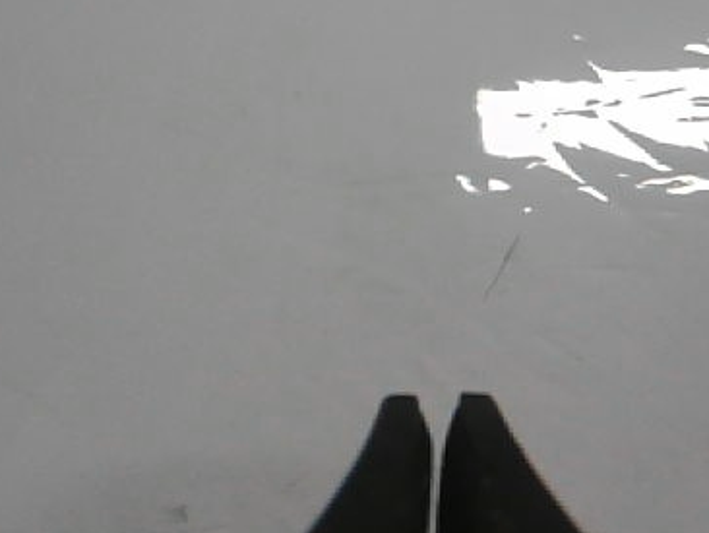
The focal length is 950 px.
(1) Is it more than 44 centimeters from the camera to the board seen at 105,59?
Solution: No.
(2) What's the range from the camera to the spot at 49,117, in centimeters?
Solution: 22.7
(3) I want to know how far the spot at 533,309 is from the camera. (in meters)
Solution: 0.199
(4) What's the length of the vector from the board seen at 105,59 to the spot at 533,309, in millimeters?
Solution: 118
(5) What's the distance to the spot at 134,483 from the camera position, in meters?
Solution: 0.193
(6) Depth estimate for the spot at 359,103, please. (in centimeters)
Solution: 22.3
